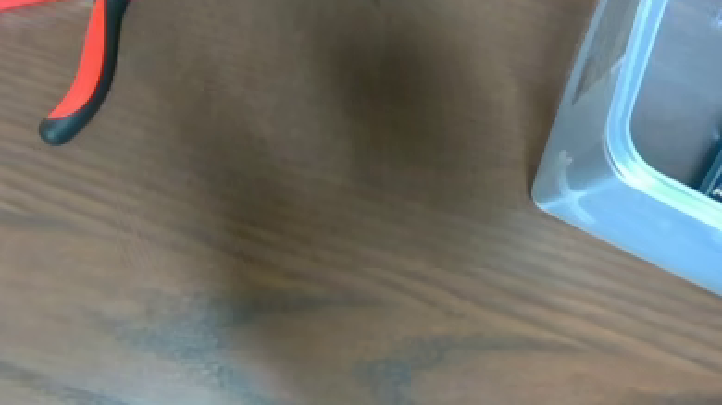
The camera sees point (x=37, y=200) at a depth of 26.6 centimetres.
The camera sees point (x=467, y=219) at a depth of 29.3 centimetres.
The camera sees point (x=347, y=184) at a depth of 28.8 centimetres.
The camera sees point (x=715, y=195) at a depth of 30.9 centimetres.
